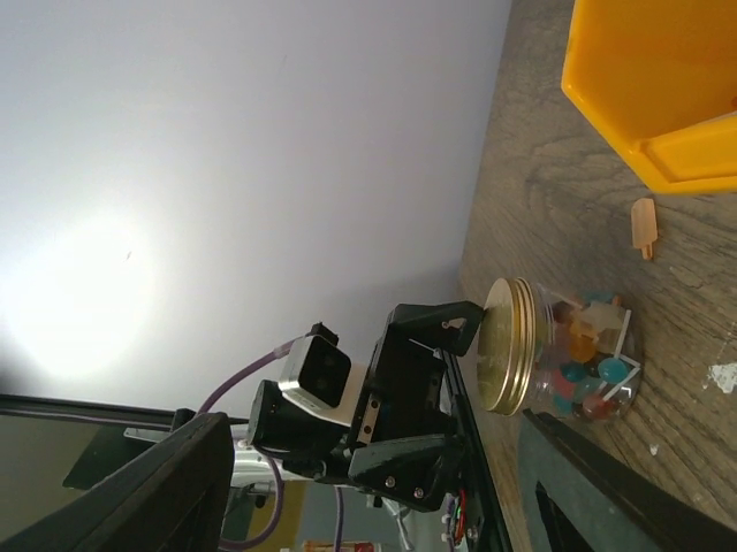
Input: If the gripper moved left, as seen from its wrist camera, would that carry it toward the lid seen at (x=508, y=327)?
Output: No
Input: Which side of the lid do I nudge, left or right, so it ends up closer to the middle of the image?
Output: Right
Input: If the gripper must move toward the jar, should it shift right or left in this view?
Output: Right
